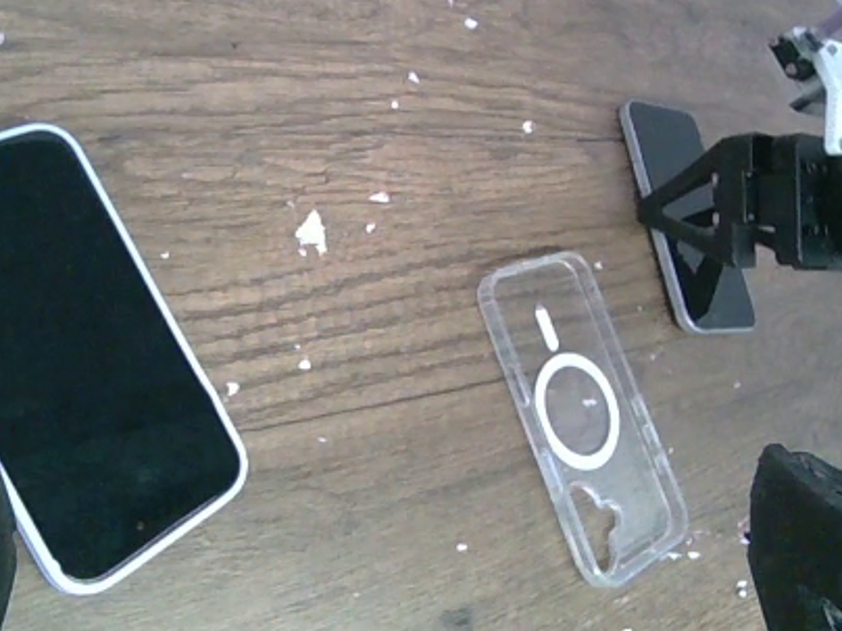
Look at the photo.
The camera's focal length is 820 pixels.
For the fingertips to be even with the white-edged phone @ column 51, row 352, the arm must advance 0.152 m.
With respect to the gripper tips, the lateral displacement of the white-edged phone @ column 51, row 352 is 0.108 m to the left.
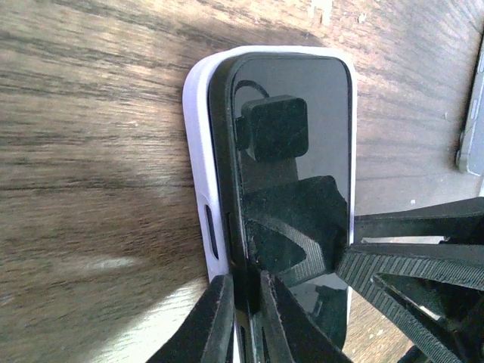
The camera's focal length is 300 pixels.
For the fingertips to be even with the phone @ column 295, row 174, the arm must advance 0.022 m.
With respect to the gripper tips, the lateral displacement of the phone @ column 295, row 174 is 0.017 m to the right.
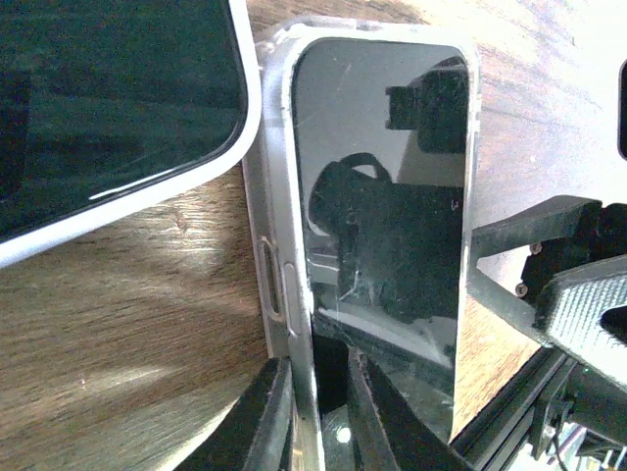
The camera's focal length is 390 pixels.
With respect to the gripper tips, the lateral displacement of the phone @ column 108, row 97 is 0.030 m to the left.
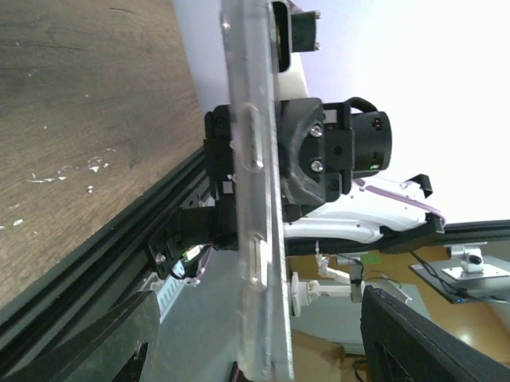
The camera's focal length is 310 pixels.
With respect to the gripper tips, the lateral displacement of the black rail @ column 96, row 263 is 0.183 m to the left.
